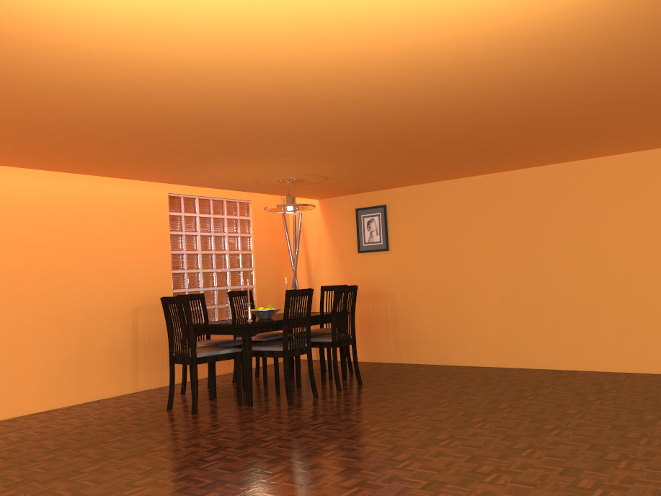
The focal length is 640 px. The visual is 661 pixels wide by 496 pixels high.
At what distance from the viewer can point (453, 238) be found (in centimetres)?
591

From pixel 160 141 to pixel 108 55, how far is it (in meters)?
1.41

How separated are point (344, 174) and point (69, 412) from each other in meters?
2.78

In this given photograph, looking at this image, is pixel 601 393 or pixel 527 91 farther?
pixel 601 393

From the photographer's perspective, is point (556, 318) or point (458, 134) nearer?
point (458, 134)

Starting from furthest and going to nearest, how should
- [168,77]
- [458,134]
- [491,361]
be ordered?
[491,361] → [458,134] → [168,77]

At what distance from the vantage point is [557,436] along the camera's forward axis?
324cm

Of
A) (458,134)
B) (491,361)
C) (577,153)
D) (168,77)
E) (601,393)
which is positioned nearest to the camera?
(168,77)

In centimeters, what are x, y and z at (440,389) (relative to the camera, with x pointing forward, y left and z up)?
(471, -81, -105)

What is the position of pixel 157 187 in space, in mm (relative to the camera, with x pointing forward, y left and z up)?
(5676, 1538, 541)

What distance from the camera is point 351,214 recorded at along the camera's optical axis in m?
6.60

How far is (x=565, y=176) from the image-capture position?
532 cm

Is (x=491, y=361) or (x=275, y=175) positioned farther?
(x=491, y=361)

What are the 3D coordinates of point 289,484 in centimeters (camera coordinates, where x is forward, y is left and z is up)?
(270, 17, -100)

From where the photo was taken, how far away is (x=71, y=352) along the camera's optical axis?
4.89 metres

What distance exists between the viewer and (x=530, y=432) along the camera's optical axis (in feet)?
11.0

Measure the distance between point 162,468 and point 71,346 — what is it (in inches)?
88.3

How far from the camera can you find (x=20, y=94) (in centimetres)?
270

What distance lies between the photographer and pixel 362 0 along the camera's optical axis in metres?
1.99

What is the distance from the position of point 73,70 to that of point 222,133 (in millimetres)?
1226

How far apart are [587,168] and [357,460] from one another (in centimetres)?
338

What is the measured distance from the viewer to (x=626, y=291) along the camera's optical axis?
5.03 m

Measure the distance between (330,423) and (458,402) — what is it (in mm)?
943
